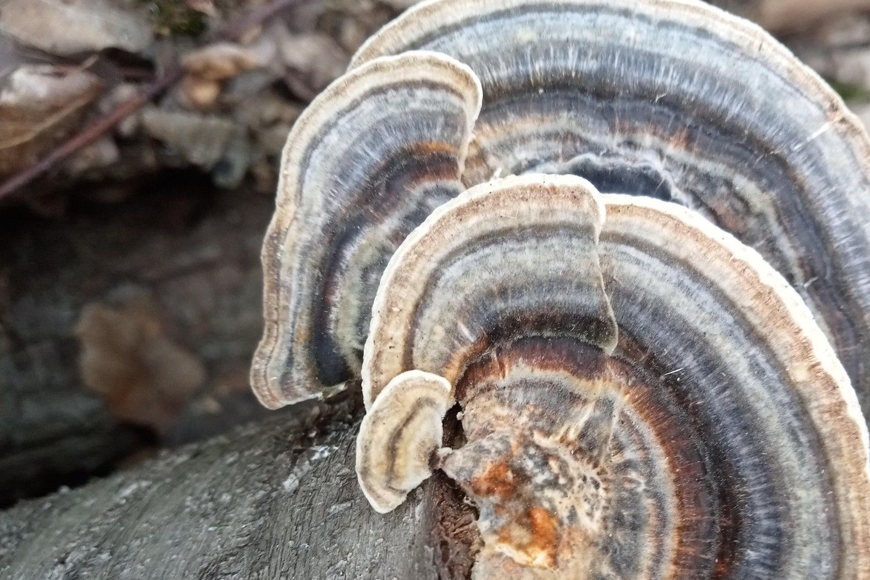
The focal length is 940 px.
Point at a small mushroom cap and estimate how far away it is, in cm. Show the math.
Location: (354, 210)
Edges: (265, 404), (426, 51)
Size in pixels = √((426 - 265)² + (404 - 51)²) = 388 px
Actual size ≈ 3.9 cm
Depth = focal length · actual size / size in pixels = 940 · 3.9 / 388 = 9.4 cm
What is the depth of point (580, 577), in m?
0.084
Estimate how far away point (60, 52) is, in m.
0.121
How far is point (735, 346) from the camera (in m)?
0.086
